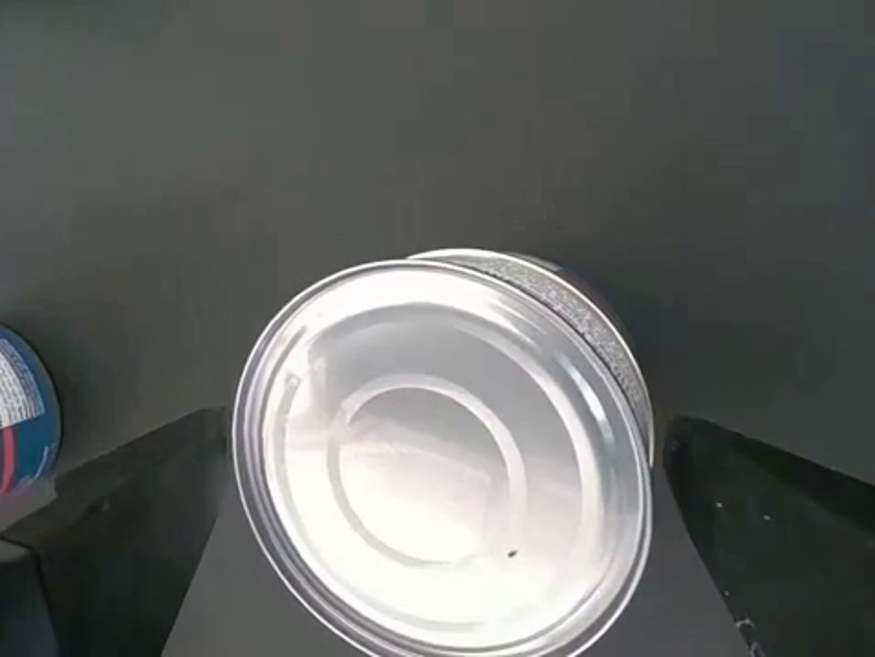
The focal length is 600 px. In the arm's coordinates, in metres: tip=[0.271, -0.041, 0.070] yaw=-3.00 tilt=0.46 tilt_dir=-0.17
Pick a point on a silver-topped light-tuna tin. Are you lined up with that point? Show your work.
Silver-topped light-tuna tin: pixel (442, 418)
Going straight down, the gripper lands at: (451, 431)
Offset right in the image ~ -0.003 m
Offset up in the image ~ 0.002 m
Image right, in the arm's axes = (cos(yaw), sin(yaw)) = (cos(-3.00), sin(-3.00)) = (-0.990, -0.141)
Image up, in the arm's axes = (-sin(yaw), cos(yaw)) = (0.141, -0.990)
Move = offset right * image right + offset up * image up = -0.003 * (-0.990, -0.141) + 0.002 * (0.141, -0.990) = (0.003, -0.002) m
New position = tip + move = (0.271, -0.041) + (0.003, -0.002) = (0.274, -0.043) m
Distance to move = sqrt(0.003**2 + (-0.002)**2) = 0.004 m
Lined up (within 0.02 m)? 0.004 < 0.02, so yes
